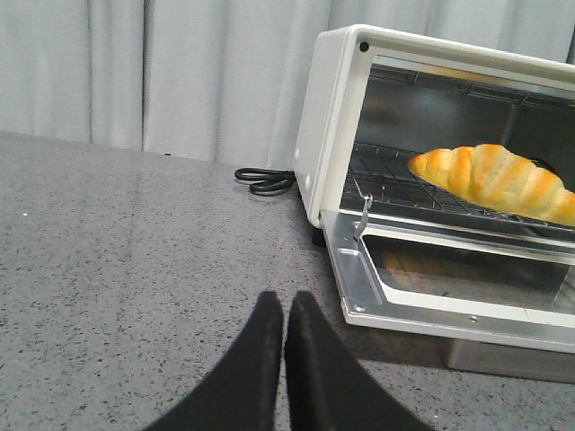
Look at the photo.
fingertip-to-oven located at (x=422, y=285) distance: 305mm
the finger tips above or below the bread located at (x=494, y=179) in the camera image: below
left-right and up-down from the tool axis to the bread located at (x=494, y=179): 178mm to the right / 45mm down
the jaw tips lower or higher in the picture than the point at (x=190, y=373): higher
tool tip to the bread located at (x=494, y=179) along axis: 257mm
